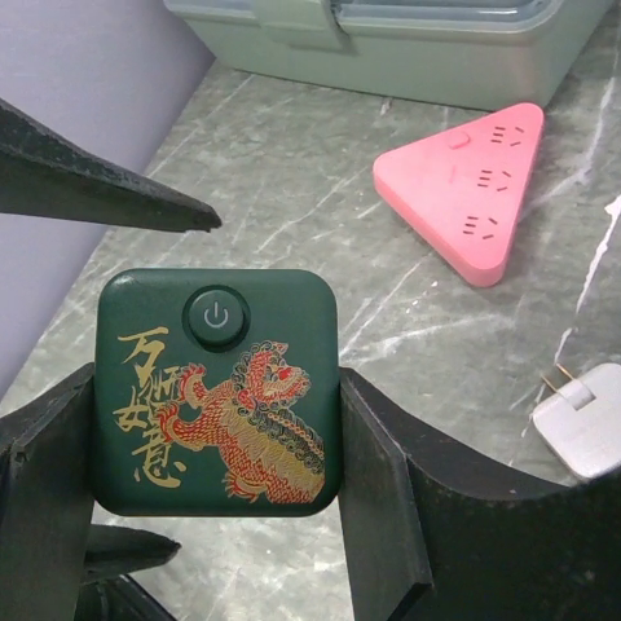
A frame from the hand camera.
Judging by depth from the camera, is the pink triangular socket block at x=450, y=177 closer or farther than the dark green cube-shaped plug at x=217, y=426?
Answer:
farther
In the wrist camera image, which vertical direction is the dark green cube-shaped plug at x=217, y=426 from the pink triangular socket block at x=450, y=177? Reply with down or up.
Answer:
down
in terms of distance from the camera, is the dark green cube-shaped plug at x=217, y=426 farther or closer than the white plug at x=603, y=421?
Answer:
closer
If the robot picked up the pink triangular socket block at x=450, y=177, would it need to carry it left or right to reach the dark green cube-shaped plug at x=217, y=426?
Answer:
left
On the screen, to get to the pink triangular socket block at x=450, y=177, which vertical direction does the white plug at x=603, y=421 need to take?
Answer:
up
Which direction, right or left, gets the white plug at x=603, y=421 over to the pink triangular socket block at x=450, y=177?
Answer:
left
